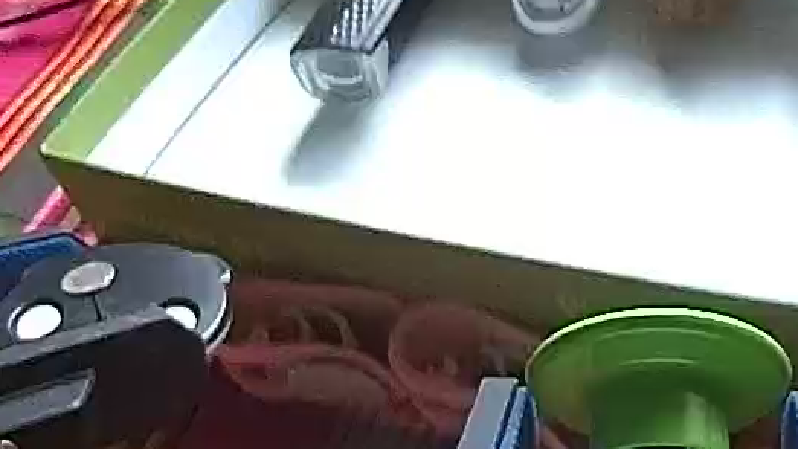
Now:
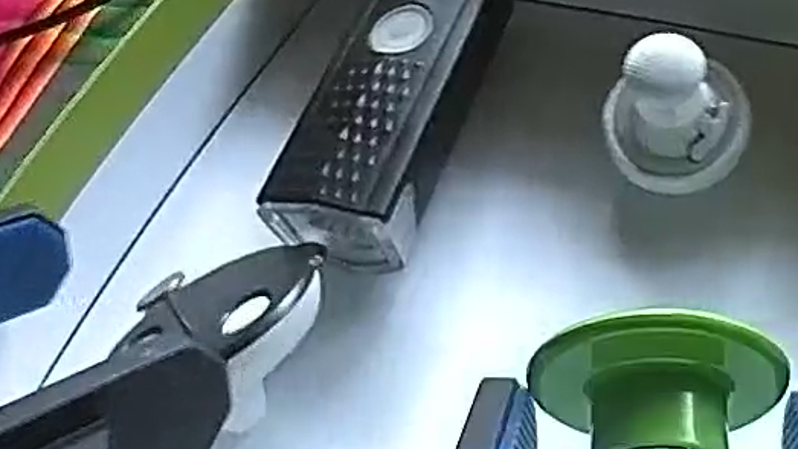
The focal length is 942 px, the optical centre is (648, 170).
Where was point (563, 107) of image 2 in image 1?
[489, 3]
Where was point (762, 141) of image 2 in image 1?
[607, 2]
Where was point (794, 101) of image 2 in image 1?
out of view
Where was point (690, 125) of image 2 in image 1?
out of view
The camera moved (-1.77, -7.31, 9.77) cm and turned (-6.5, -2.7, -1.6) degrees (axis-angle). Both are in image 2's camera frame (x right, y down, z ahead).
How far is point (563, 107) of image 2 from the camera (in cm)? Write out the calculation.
Same point in image 1: (489, 3)
Lens distortion: small
Without the rotation = (489, 3) rotated by (6.5, 2.7, 1.6) degrees = (537, -112)
Disparity in y = -112 − 107 = -219 px
Pixels from centre = -112 − 170 = -282 px
Depth = (focal length × move down − pixels from centre × move ahead) / disparity = (942 × (-7.31) − (-282) × 9.77) / (-219) = (-6886.02 − (-2755.14)) / (-219) = -4130.88 / (-219) = 18.9 cm
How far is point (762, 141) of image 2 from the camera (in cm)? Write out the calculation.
Same point in image 1: (607, 2)
Lens distortion: small
Without the rotation = (607, 2) rotated by (6.5, 2.7, 1.6) degrees = (657, -111)
Disparity in y = -111 − 141 = -252 px
Pixels from centre = -111 − 170 = -281 px
Depth = (focal length × move down − pixels from centre × move ahead) / disparity = (942 × (-7.31) − (-281) × 9.77) / (-252) = (-6886.02 − (-2745.37)) / (-252) = -4140.65 / (-252) = 16.4 cm
